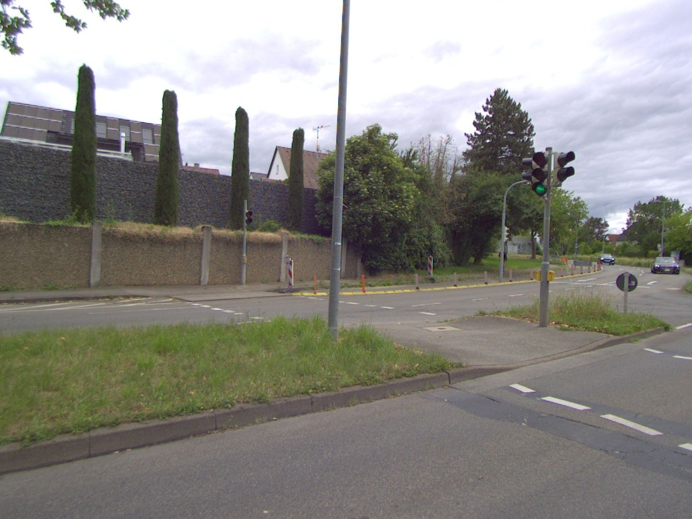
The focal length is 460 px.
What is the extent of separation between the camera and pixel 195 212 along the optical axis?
21417mm

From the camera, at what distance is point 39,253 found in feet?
47.9

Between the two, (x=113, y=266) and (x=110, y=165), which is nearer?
(x=113, y=266)

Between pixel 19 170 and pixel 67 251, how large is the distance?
14.4ft

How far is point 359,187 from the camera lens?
896 inches

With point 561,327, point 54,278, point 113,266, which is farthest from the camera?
point 113,266

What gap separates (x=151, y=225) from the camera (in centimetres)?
1694

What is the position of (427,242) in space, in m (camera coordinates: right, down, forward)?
(5.23, -1.08, 30.05)

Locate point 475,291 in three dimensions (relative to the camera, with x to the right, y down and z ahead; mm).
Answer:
(5002, 1212, 18069)

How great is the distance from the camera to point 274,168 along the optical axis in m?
52.6

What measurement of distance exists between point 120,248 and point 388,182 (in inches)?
541

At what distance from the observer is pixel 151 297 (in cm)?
1429

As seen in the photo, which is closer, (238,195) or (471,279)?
(238,195)

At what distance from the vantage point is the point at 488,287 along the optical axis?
20.4 m

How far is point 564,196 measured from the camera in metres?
70.4

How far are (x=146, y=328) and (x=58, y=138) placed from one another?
126 ft

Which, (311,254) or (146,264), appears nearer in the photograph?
(146,264)

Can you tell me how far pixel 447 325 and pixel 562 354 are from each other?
95.7 inches

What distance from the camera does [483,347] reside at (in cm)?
741

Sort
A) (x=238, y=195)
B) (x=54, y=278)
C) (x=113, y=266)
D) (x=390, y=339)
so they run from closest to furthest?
(x=390, y=339)
(x=54, y=278)
(x=113, y=266)
(x=238, y=195)

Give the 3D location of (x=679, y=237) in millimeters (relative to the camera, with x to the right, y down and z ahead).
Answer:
(58012, -3655, 83253)

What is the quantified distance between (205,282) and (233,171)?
5.90 m

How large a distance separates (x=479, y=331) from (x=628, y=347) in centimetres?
238
